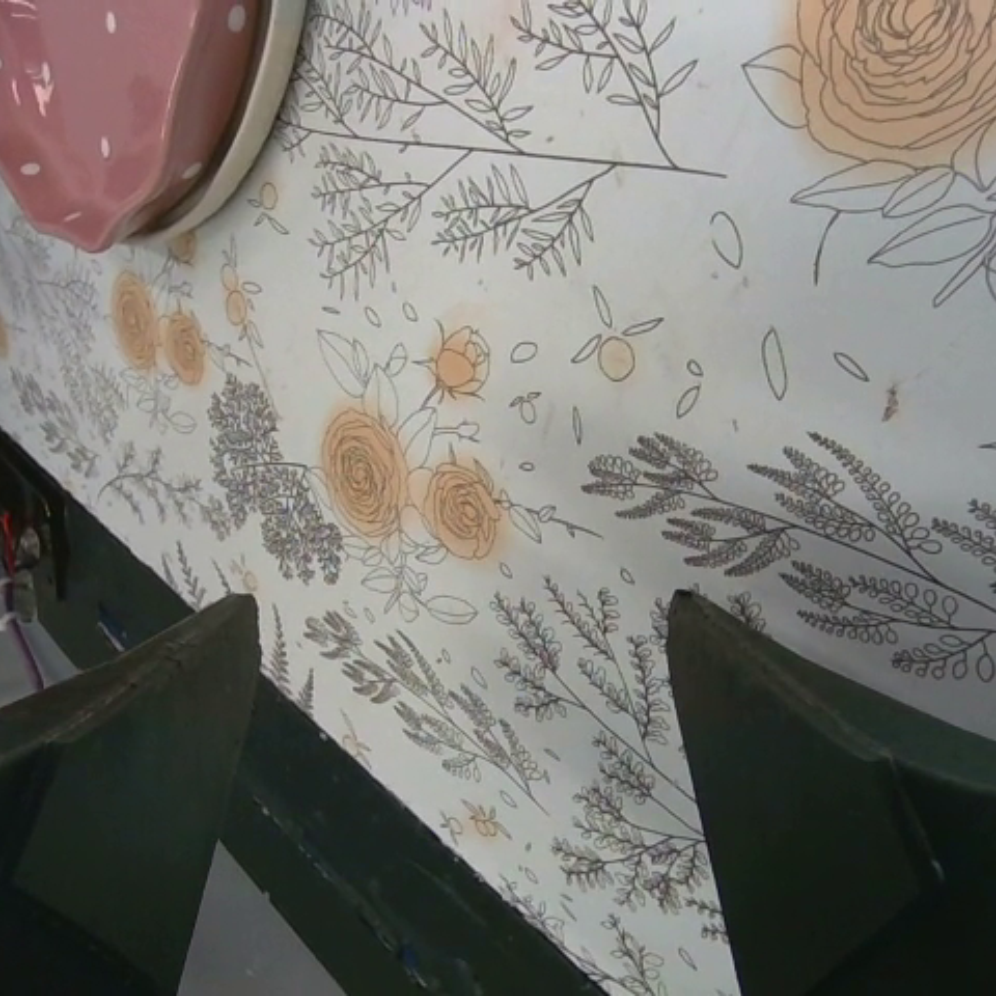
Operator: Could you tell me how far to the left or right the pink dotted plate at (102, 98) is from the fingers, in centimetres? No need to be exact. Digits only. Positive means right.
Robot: -12
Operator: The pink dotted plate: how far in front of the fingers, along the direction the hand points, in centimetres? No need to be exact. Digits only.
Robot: 19
